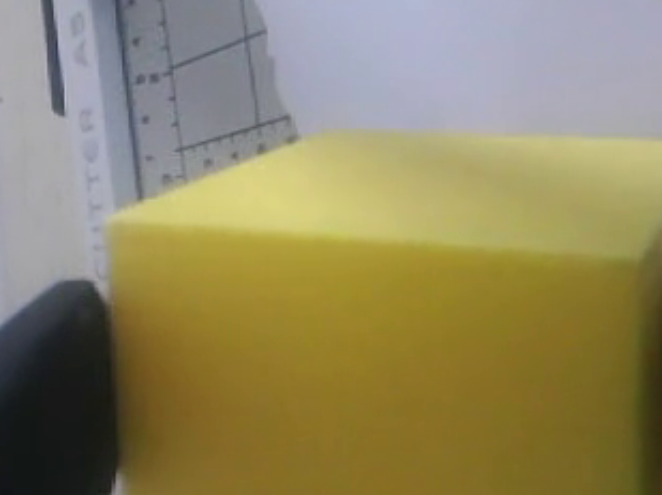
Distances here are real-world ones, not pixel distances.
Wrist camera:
**Could you work out the distance between pixel (245, 97) and pixel (521, 46)? Round it.**
roughly 3 inches

**Any idea how far pixel (560, 16) is from pixel (628, 384)? Round it.**
roughly 4 inches

**Distance of pixel (365, 91) from the lens? Round it.**
roughly 8 inches

